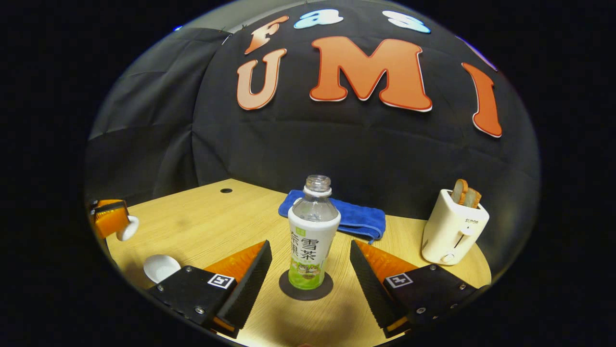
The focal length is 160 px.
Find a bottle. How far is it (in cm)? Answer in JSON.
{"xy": [313, 212], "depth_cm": 14.8}
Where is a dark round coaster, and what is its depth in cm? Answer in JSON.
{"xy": [300, 294], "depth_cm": 17.9}
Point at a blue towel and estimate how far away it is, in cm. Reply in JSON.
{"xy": [362, 220], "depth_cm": 35.4}
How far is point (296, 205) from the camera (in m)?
0.16
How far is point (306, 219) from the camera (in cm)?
14.5
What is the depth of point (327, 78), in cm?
38.5
